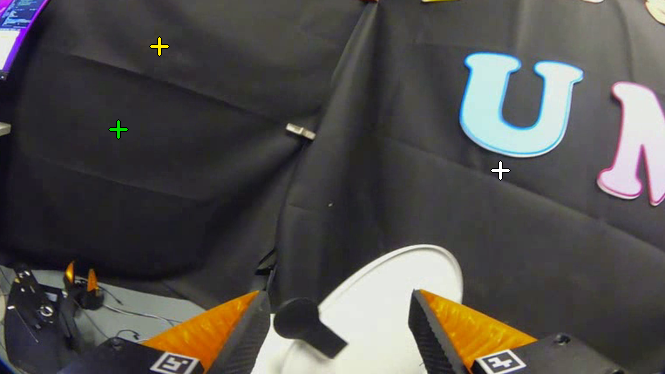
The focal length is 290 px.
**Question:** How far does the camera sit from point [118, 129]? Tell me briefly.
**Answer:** Point [118, 129] sits about 0.709 meters away.

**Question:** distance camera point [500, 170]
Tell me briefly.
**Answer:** About 0.629 meters.

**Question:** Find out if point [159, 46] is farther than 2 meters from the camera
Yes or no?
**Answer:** No

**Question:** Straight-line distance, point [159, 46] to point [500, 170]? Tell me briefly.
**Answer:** About 1.058 meters.

